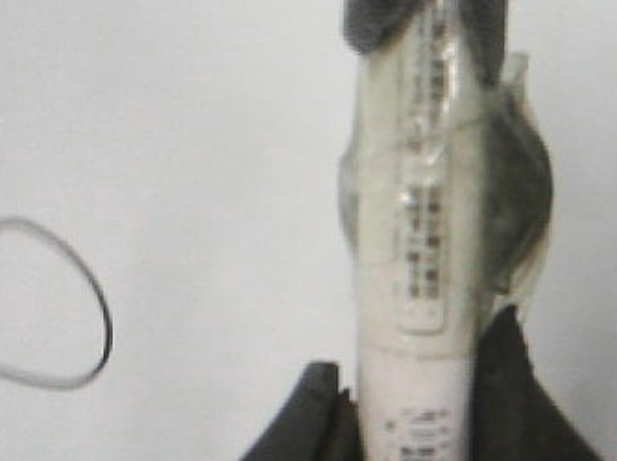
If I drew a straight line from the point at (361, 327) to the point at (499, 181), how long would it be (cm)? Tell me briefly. The distance of the point at (361, 327) from the point at (499, 181) is about 2.4 cm.
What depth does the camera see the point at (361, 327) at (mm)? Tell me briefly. The camera sees the point at (361, 327) at a depth of 107 mm.
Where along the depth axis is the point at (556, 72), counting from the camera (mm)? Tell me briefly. The camera sees the point at (556, 72) at a depth of 353 mm.
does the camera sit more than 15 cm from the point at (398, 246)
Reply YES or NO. NO
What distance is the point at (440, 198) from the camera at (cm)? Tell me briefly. The distance between the lens and the point at (440, 198) is 10.3 cm.
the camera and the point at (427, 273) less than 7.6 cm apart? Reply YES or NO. NO
